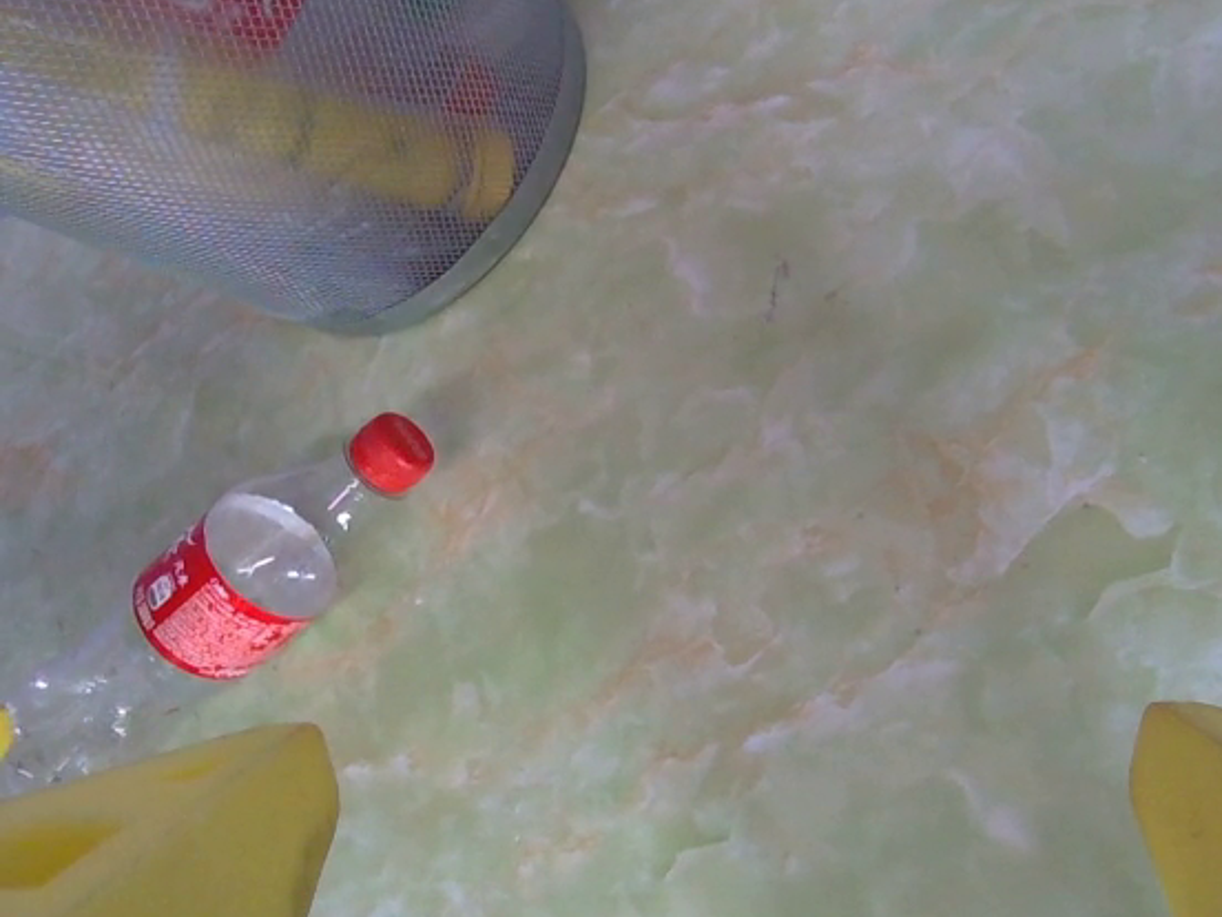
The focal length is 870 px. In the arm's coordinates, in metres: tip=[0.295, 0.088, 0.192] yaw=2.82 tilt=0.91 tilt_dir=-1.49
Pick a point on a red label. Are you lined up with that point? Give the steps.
Red label: at (193, 616)
Spot straight below the gripper: (1019, 755)
Gap right in the picture ≈ -0.291 m
Gap up in the picture ≈ 0.056 m
Picture right, in the arm's axes = (cos(yaw), sin(yaw)) = (cos(2.82), sin(2.82)) = (-0.949, 0.316)
Picture up, in the arm's axes = (-sin(yaw), cos(yaw)) = (-0.316, -0.949)
Move = gap right × picture right + gap up × picture up = -0.291 × (-0.949, 0.316) + 0.056 × (-0.316, -0.949) = (0.258, -0.145) m
Goal = tip + move = (0.295, 0.088) + (0.258, -0.145) = (0.553, -0.057) m
Length of the move = √(0.258² + (-0.145)²) = 0.296 m
Lined up (within 0.02 m)? 0.296 ≥ 0.02, so no
